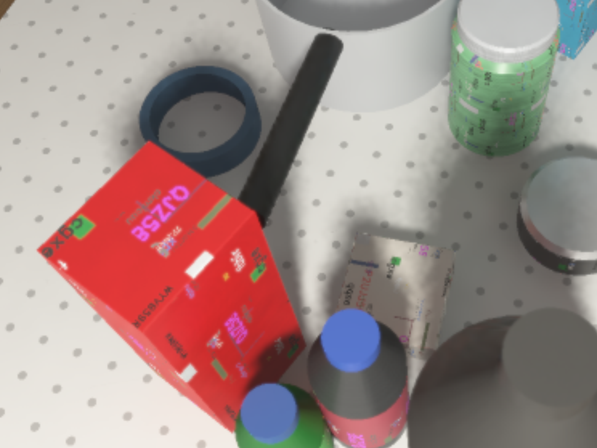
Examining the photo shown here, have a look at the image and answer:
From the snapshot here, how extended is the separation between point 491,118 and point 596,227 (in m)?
0.108

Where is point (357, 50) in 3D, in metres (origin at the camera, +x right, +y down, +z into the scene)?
(0.043, -0.126, 0.583)

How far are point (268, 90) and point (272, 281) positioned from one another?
26.3 cm

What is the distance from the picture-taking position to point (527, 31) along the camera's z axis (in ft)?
1.677

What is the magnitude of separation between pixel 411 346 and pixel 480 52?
0.655 ft

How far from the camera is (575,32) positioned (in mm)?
624

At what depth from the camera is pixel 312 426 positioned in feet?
1.478

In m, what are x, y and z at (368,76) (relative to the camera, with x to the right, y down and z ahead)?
(0.054, -0.112, 0.610)

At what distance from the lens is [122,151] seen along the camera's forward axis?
0.665 meters

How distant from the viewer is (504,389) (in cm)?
23.0

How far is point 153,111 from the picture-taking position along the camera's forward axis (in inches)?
25.83

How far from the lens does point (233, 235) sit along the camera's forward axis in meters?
0.390

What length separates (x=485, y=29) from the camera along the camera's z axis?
51.6 cm

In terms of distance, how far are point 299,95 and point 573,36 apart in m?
0.249
